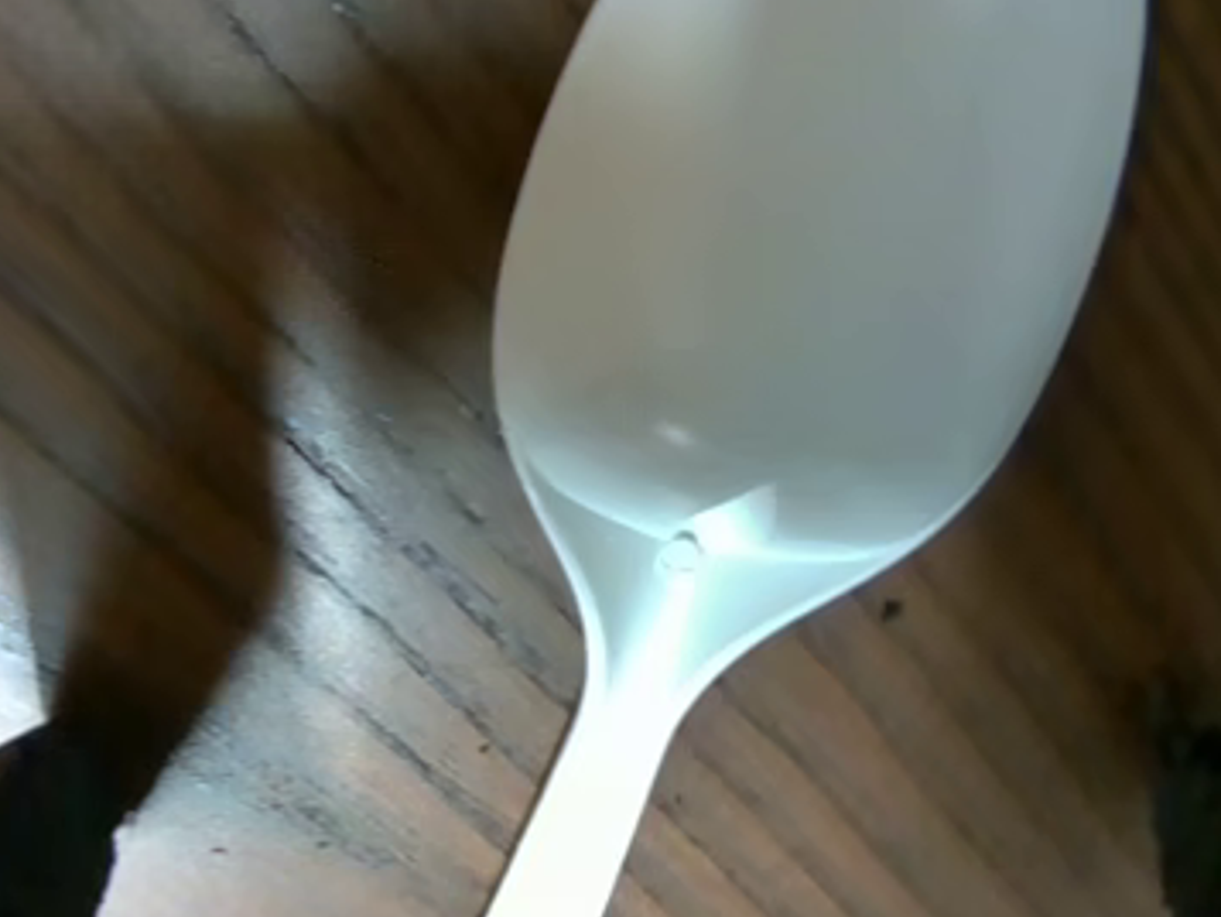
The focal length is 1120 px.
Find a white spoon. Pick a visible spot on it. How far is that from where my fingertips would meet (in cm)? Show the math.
Where the fingertips would meet: pixel (610, 785), depth ~ 9.5 cm
White spoon: pixel (836, 135), depth ~ 7.3 cm
Forward = object depth - fingertip depth = 7.3 - 9.5 = -2.2 cm
Right of the fingertips ~ 1.5 cm
Down from the fingertips ~ -5.1 cm
Straight-line distance = sqrt(forward**2 + right**2 + down**2) = sqrt((-2.2)**2 + 1.5**2 + (-5.1)**2) = 5.8 cm
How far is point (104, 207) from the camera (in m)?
0.074
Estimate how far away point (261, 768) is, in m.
0.097
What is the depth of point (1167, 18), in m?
0.070
